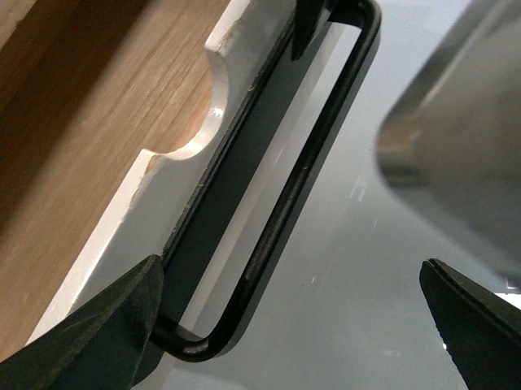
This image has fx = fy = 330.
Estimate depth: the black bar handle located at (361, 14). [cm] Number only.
13.9
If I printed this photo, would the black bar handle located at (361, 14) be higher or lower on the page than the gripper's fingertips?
higher
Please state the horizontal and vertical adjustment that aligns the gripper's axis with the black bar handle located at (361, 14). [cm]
right: 3.5, then up: 6.9
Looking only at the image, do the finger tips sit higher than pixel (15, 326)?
yes
